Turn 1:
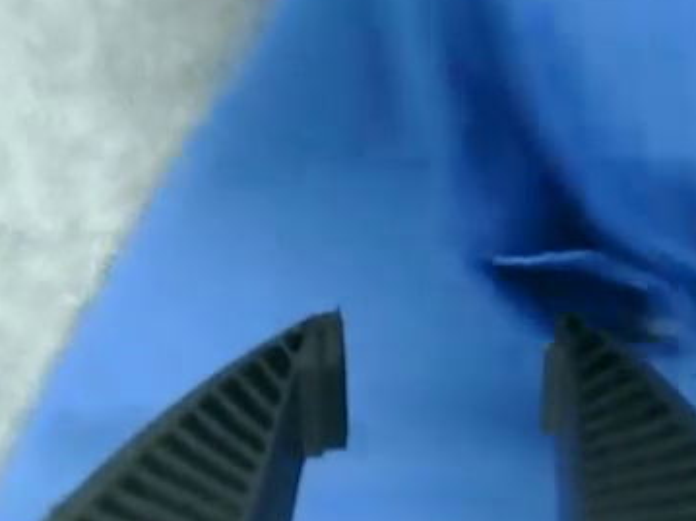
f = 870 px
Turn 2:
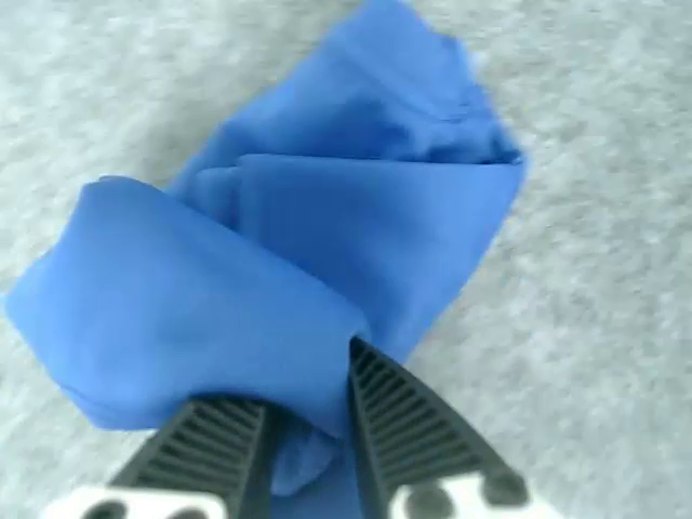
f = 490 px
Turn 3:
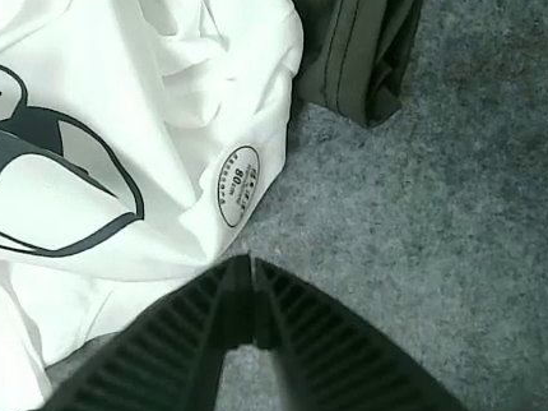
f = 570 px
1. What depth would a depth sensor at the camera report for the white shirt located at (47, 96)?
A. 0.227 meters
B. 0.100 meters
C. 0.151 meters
A
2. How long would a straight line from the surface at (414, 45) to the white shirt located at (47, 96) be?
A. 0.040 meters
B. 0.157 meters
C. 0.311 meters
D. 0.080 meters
B
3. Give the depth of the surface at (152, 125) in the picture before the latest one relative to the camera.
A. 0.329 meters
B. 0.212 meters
B
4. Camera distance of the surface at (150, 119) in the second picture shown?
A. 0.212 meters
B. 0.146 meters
A
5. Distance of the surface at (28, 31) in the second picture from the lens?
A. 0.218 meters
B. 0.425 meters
A
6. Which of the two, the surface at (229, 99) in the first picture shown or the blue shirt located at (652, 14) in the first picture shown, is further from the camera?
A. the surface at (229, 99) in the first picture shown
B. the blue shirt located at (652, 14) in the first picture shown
A
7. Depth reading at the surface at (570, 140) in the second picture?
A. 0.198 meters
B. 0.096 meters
A
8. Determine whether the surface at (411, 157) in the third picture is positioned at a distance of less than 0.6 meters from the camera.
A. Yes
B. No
A
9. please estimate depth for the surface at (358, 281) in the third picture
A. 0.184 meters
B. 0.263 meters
B
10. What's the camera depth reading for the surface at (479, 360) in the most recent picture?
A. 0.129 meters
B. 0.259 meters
B
